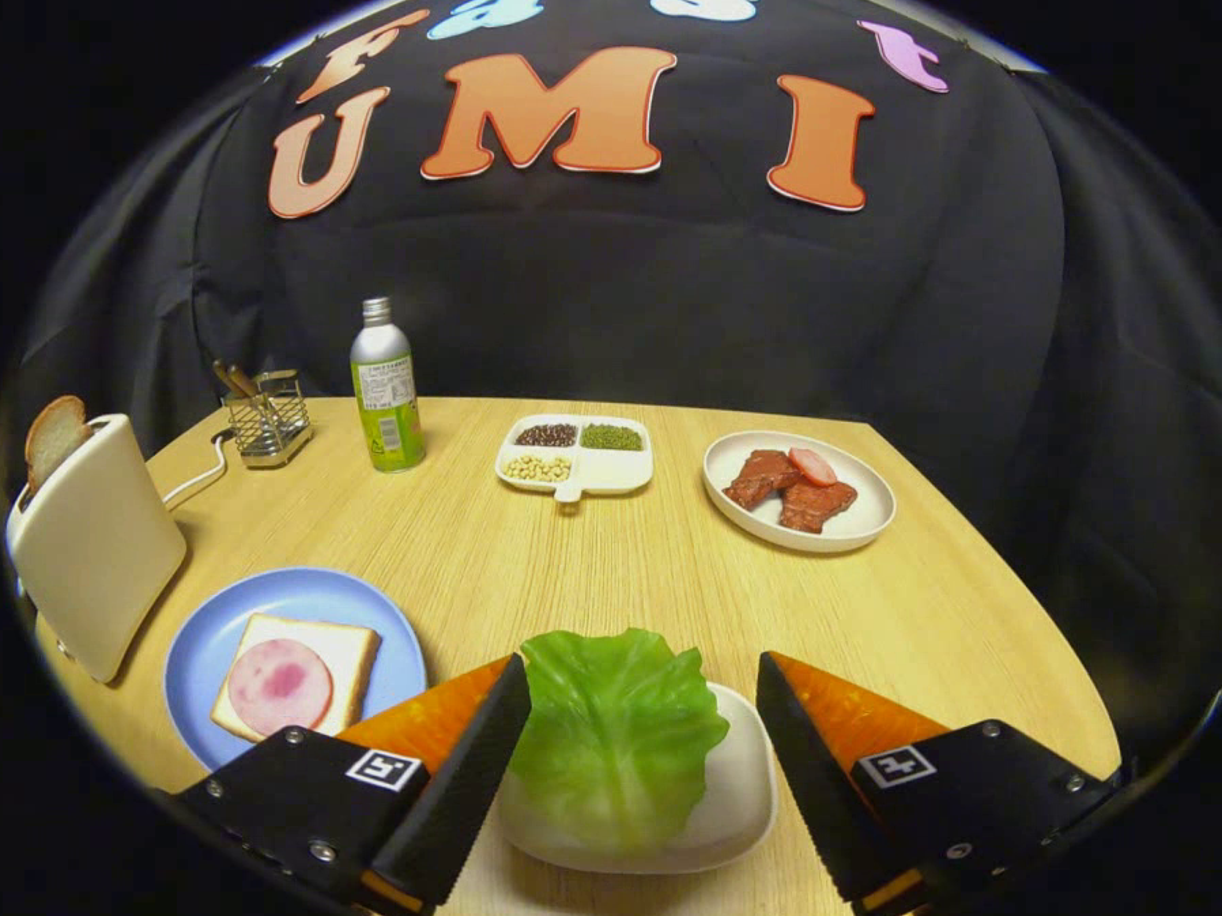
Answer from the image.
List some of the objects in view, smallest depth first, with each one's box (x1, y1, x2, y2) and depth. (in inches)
1. white bread slice: [211, 614, 380, 743]; 8.1 in
2. green bottle: [350, 297, 426, 472]; 13.9 in
3. brown meat piece: [778, 482, 857, 534]; 16.2 in
4. white divided plate: [704, 431, 895, 553]; 16.7 in
5. white divided plate: [495, 414, 653, 502]; 17.4 in
6. brown meat piece: [724, 449, 802, 510]; 17.5 in

